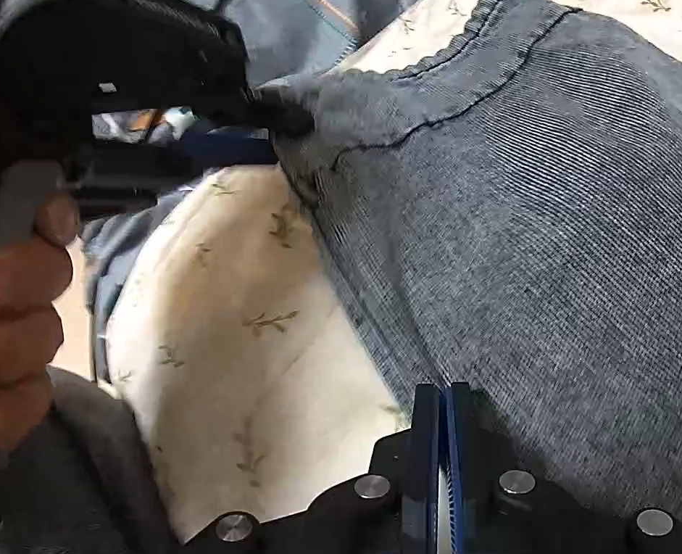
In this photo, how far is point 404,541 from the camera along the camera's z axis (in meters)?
0.068

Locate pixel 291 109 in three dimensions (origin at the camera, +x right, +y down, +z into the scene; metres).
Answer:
(-0.025, -0.077, 0.198)

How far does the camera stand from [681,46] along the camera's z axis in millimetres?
186

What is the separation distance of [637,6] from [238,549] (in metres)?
0.374

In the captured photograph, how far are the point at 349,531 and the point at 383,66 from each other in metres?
0.298

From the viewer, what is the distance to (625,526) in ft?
0.188

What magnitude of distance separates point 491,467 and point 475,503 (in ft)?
0.036

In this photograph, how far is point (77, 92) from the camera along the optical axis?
0.324 ft

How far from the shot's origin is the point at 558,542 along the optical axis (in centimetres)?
5.6

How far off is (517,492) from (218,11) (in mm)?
418

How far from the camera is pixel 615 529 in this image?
2.27 inches

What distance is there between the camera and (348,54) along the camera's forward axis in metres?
0.338

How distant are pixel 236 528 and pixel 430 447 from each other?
0.045m

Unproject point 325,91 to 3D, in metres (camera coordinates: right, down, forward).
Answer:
(-0.011, -0.092, 0.210)

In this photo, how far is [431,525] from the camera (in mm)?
71

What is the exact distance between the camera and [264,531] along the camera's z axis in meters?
0.070

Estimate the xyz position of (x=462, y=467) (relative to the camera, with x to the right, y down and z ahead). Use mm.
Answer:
(23, 39, 82)
